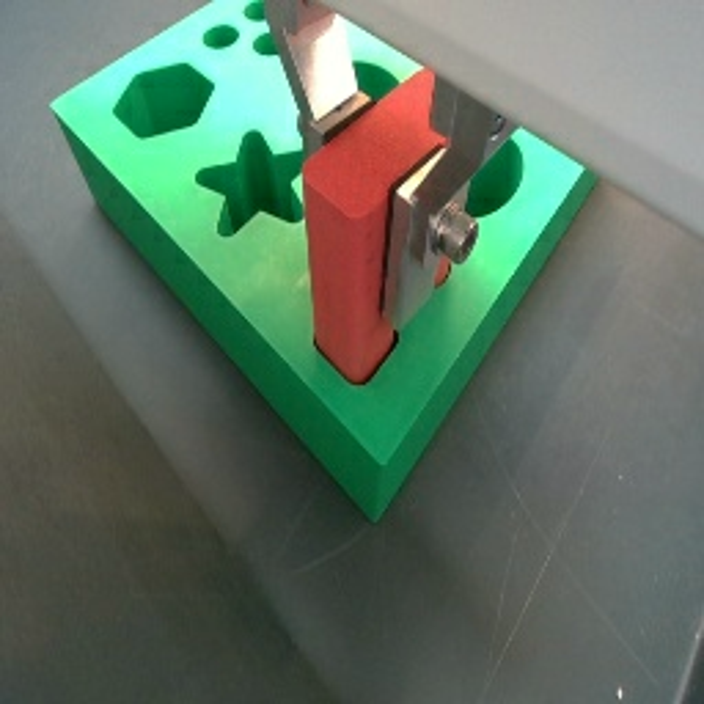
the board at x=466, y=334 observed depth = 16 cm
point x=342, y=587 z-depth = 17 cm
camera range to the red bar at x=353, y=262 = 12 cm
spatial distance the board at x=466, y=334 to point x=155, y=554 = 13 cm
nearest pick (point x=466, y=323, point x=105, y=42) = point x=466, y=323
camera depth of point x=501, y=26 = 7 cm
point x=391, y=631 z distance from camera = 17 cm
